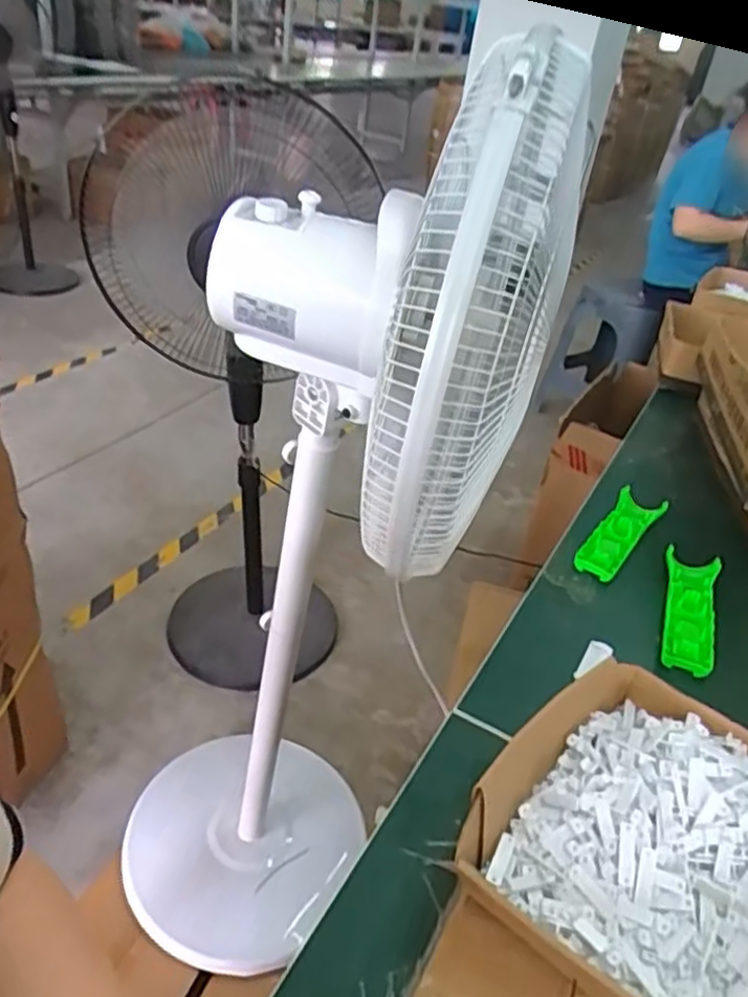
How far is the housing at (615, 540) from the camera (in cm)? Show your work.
Endpoints: (665, 500), (605, 583)
True size ~ 11.2 cm
Size in the image = sqrt((665 - 605)**2 + (583 - 500)**2) = 102 px
Focal length ~ 730 px
Distance = focal length * true size / size in the image = 730 * 11.2 / 102 = 80.2 cm
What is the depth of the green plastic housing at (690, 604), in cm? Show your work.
Endpoints: (674, 546), (665, 668)
True size ~ 11.9 cm
Size in the image = sqrt((674 - 665)**2 + (668 - 546)**2) = 122 px
Distance = focal length * true size / size in the image = 730 * 11.9 / 122 = 71.2 cm
